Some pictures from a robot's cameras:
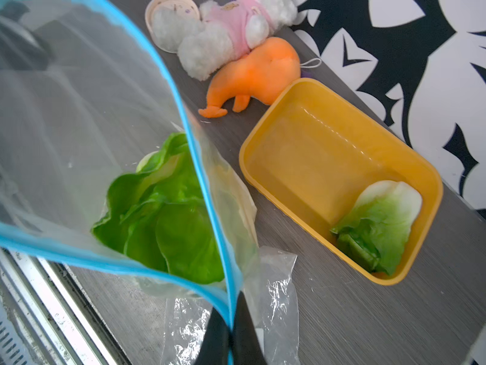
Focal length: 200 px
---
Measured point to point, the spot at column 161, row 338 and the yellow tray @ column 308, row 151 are 439 mm apart.
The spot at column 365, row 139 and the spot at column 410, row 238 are 191 mm apart.
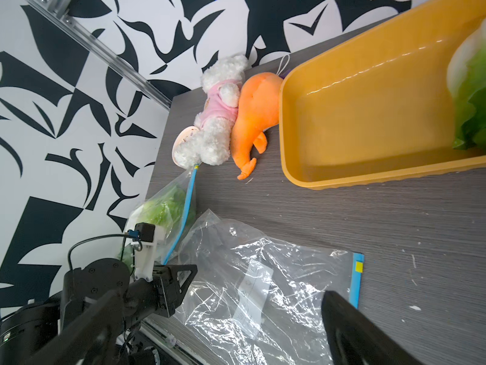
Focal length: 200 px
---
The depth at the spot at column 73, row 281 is 223 mm.
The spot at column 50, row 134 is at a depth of 537 mm.
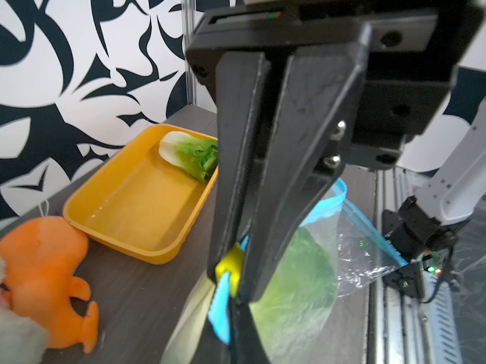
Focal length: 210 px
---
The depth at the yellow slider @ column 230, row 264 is 80 mm.
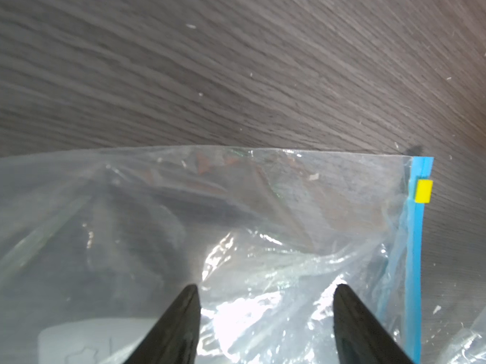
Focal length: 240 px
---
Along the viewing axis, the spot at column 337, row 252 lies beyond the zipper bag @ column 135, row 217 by 45 mm.
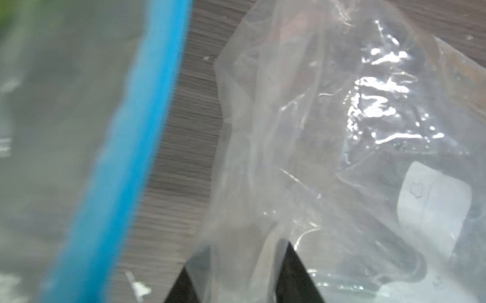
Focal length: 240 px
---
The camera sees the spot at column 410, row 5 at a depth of 150 mm.
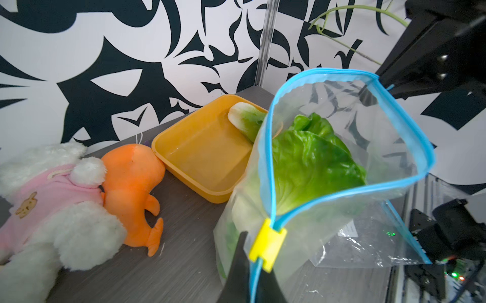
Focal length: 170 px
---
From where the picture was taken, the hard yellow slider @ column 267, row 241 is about 73 mm away.
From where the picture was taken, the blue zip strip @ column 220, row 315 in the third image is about 74 mm away.
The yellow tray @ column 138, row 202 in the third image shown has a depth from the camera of 491 mm.
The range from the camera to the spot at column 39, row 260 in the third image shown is 300 mm.
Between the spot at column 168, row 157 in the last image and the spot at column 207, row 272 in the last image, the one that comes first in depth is the spot at column 207, row 272 in the last image.
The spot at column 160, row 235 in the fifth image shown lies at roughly 157 mm from the camera.
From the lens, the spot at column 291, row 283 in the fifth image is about 79 mm away.
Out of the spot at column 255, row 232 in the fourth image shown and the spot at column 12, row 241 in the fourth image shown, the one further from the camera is the spot at column 255, row 232 in the fourth image shown.
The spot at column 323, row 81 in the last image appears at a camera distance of 166 mm.
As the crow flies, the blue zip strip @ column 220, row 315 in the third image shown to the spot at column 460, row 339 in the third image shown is 556 mm.
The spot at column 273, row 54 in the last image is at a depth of 789 mm.
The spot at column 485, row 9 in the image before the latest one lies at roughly 159 mm from the camera.
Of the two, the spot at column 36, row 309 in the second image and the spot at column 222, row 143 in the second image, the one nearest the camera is the spot at column 36, row 309 in the second image.
